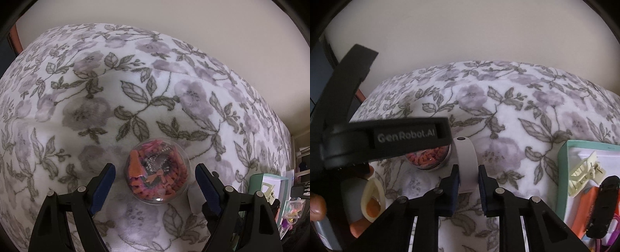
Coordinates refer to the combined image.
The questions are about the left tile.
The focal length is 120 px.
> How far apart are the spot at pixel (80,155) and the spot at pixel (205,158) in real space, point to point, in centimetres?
16.5
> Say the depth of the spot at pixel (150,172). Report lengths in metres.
0.112
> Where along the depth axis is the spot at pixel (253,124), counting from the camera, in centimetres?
20.0
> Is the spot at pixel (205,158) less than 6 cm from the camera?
No
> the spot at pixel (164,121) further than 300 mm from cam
No
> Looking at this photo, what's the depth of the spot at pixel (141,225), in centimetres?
11.3
